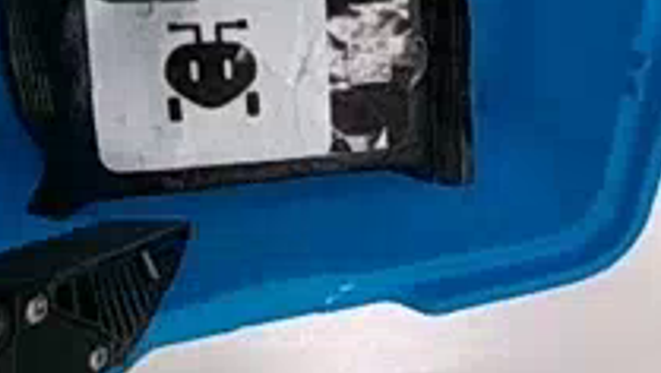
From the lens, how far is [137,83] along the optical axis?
7.65 inches

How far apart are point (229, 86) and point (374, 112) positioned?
4.5cm

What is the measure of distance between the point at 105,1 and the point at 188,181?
5.9 cm

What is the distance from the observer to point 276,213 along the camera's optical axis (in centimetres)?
22.5

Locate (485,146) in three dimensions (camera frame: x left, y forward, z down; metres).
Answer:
(-0.057, 0.247, -0.014)

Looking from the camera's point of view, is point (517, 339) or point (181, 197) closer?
point (181, 197)

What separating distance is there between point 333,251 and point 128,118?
71 millimetres

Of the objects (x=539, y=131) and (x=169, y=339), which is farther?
(x=539, y=131)

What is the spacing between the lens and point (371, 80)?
20.9 centimetres

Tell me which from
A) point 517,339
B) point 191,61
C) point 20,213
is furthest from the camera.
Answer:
point 517,339

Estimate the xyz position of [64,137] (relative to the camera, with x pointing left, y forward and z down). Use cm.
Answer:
(7.5, 20.6, -1.5)

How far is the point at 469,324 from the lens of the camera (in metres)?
0.338

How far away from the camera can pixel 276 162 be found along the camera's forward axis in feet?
0.701

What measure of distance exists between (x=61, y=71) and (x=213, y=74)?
0.042 m

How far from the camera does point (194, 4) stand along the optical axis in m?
0.189

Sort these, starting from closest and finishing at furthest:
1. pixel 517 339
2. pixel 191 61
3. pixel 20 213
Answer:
1. pixel 191 61
2. pixel 20 213
3. pixel 517 339

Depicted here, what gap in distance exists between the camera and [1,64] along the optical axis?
210 mm

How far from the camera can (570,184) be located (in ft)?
0.728

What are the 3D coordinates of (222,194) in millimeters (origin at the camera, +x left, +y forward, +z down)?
(34, 232, 2)

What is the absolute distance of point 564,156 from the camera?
22.5cm

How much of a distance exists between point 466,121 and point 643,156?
56mm

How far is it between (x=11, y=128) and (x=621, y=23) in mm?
188

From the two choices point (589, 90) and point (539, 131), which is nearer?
point (589, 90)
